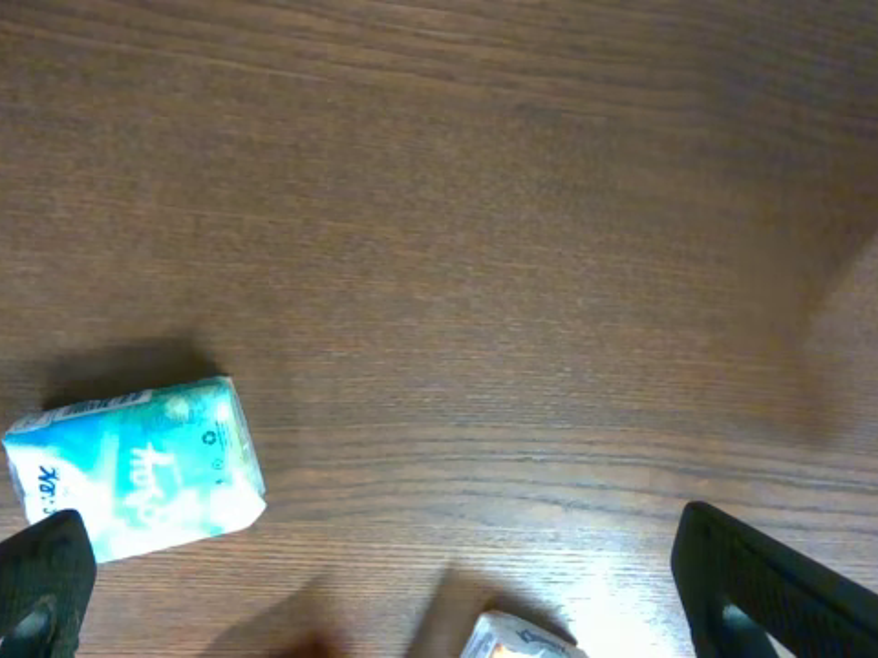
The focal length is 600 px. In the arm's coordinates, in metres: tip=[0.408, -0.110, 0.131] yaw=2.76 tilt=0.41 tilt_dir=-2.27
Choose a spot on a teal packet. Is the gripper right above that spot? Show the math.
Teal packet: pixel (139, 457)
Going straight down, the gripper lands at: (338, 393)
Error right in the image ≈ -0.067 m
Error up in the image ≈ -0.015 m
Image right, in the arm's axes = (cos(yaw), sin(yaw)) = (cos(2.76), sin(2.76)) = (-0.928, 0.372)
Image up, in the arm's axes = (-sin(yaw), cos(yaw)) = (-0.372, -0.928)
Move = error right × image right + error up × image up = -0.067 × (-0.928, 0.372) + (-0.015) × (-0.372, -0.928) = (0.068, -0.011) m
New position = tip + move = (0.408, -0.110) + (0.068, -0.011) = (0.476, -0.121) m
Distance to move = √(0.068² + (-0.011)²) = 0.069 m
Lined up (within 0.02 m)? 0.069 ≥ 0.02, so no
